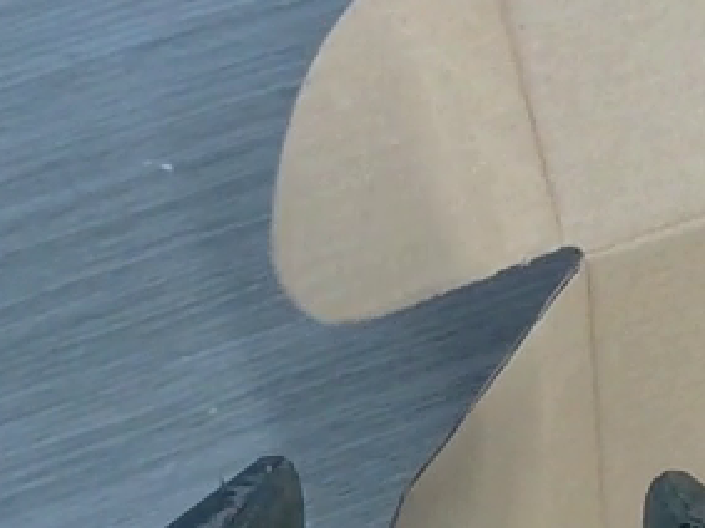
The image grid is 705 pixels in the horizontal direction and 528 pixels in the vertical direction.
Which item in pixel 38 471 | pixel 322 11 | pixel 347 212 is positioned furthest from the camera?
pixel 322 11

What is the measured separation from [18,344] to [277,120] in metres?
0.11

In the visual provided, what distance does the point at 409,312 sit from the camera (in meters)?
0.37

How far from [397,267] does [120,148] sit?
0.728 feet

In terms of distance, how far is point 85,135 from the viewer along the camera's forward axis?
14.74 inches

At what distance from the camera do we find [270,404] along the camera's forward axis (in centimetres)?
36.6

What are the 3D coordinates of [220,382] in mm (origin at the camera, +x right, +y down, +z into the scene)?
(-43, 40, 366)

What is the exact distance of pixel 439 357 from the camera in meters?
0.37

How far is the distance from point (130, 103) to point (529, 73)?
22.7 centimetres

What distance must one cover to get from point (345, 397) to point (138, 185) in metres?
0.10

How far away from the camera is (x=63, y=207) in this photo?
371 mm

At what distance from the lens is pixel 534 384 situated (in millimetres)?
179

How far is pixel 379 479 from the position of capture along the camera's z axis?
1.193 feet

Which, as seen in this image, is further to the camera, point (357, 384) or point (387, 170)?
point (357, 384)

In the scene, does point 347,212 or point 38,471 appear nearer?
point 347,212

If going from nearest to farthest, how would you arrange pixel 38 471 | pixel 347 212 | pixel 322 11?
pixel 347 212 < pixel 38 471 < pixel 322 11

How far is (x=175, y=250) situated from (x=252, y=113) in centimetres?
5.3

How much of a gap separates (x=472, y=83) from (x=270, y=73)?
215 millimetres

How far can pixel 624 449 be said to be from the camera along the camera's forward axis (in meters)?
0.21

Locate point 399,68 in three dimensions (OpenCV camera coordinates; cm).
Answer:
(0.8, -3.0, 17.1)

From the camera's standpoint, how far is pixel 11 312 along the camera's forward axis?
0.37 m

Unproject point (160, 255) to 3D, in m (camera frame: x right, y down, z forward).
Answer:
(-0.062, -0.002, 0.371)
